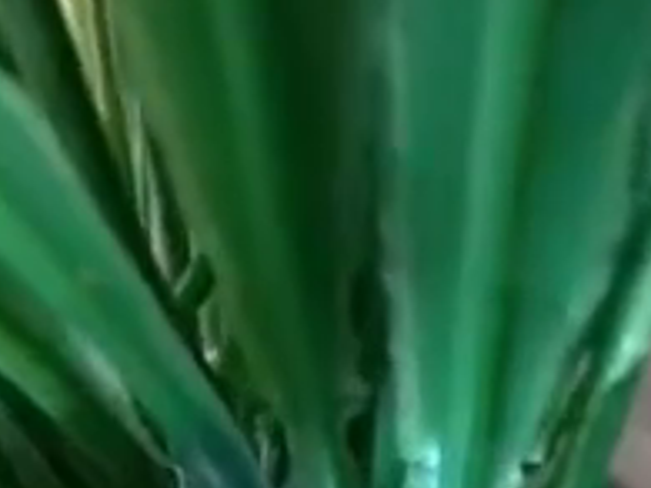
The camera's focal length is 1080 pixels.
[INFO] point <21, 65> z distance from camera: 6 cm.
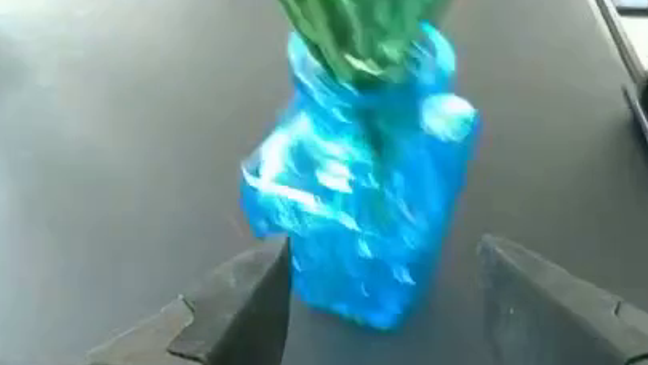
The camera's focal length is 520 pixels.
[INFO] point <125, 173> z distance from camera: 30 cm.
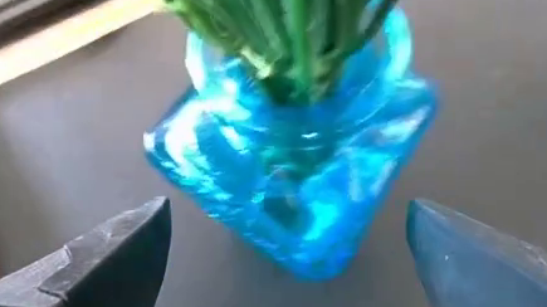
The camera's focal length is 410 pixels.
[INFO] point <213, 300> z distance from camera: 20 cm.
